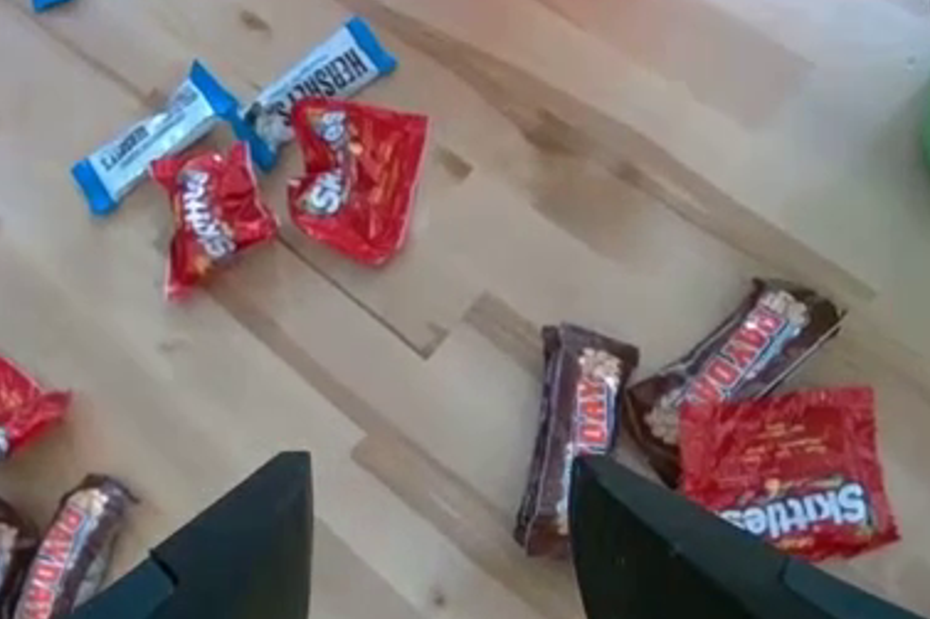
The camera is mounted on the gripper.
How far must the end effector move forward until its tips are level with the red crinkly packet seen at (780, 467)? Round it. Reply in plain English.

The red crinkly packet seen at (780, 467) is 19 centimeters ahead.

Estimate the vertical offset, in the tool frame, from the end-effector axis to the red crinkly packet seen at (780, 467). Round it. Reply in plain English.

The up/down offset of the red crinkly packet seen at (780, 467) from the tool axis, in the gripper's own frame, is 10 centimeters down.

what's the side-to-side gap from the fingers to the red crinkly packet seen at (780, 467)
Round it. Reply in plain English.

Best guess: 15 centimeters right.

